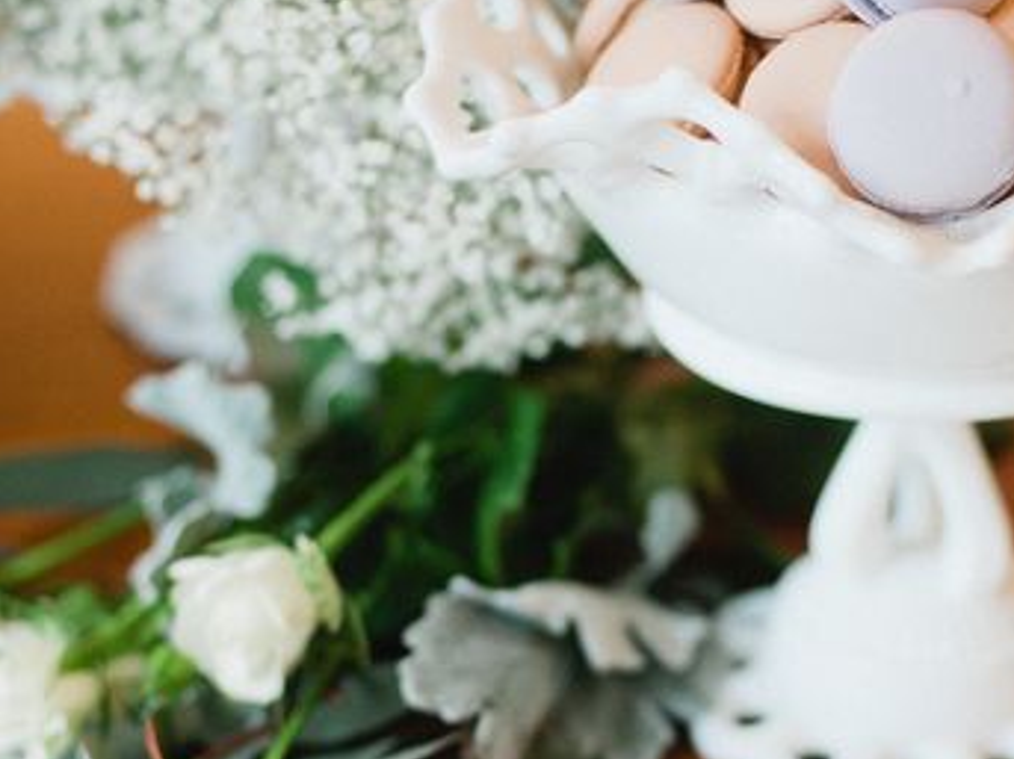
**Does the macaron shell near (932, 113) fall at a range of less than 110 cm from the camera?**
yes

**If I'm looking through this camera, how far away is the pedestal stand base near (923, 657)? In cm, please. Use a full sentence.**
Measured from the camera, the pedestal stand base near (923, 657) is 73.4 cm away.

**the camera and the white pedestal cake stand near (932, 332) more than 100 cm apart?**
no

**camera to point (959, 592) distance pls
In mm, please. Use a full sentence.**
Point (959, 592) has a depth from the camera of 736 mm.

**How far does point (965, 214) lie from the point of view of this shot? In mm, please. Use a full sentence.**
The distance from the camera to point (965, 214) is 615 mm.

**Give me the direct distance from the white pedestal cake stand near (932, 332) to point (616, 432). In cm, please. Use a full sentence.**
Taking depth into account, the white pedestal cake stand near (932, 332) and point (616, 432) are 18.2 cm apart.

